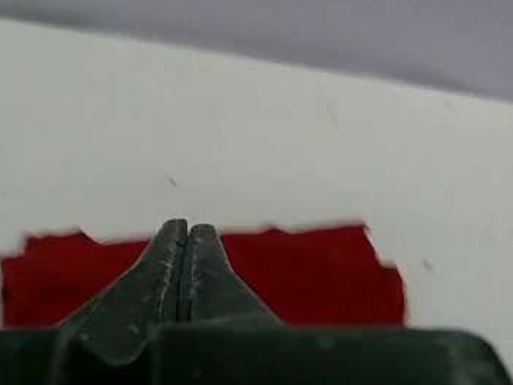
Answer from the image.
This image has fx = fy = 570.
> Should the jaws be shifted right to match up with the dark red t-shirt near column 317, row 272?
Yes
> Advance the TCP 0.06m along its approach direction: would it remain short of the dark red t-shirt near column 317, row 272?
Yes
